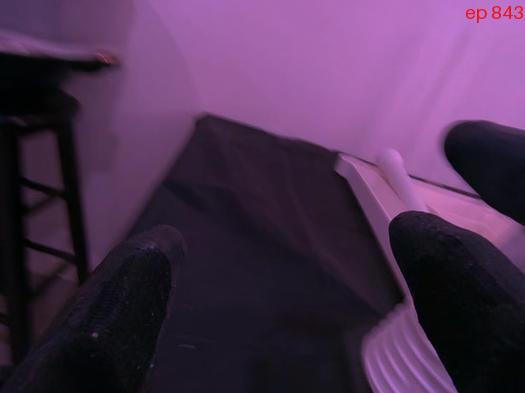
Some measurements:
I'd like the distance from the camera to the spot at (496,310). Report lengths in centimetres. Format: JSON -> {"answer_cm": 6.1}
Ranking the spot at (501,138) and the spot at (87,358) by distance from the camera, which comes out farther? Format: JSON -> {"answer": "spot at (501,138)"}
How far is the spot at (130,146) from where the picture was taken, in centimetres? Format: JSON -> {"answer_cm": 85.7}
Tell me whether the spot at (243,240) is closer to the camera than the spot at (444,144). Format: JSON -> {"answer": false}
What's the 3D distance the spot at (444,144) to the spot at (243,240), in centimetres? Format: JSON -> {"answer_cm": 30.7}
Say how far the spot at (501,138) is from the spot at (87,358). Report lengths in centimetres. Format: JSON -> {"answer_cm": 10.8}
